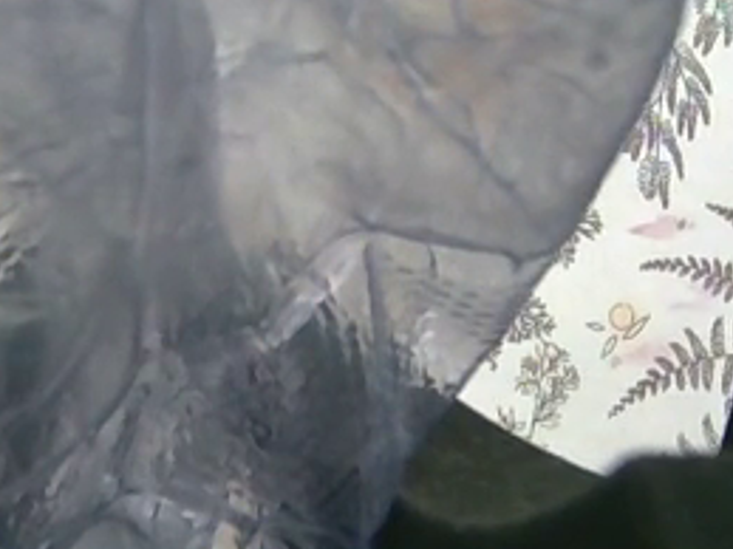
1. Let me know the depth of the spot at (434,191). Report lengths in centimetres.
32.5 centimetres from the camera.
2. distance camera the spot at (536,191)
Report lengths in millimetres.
It's 335 millimetres away.
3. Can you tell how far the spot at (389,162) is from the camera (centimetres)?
It's roughly 32.0 centimetres from the lens.
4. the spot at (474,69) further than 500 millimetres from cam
nope
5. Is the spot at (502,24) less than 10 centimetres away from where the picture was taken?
nope
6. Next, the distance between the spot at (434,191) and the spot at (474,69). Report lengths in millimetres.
Straight line: 38 millimetres.
